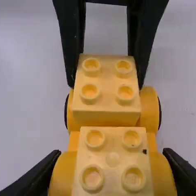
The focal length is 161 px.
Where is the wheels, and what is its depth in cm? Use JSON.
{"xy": [63, 175], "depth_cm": 6.9}
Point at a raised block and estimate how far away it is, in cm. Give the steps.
Pixel: (105, 85)
Opposite edges: (74, 90), (139, 90)
Apparent size = 139 − 74 = 65 px
Physical size ≈ 3.3 cm
Depth = focal length × physical size ÷ apparent size = 161 × 3.3 ÷ 65 = 8.2 cm
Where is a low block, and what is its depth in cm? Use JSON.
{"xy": [112, 159], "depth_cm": 6.7}
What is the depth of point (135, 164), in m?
0.065
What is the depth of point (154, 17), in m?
0.081
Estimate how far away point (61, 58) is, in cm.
16.8
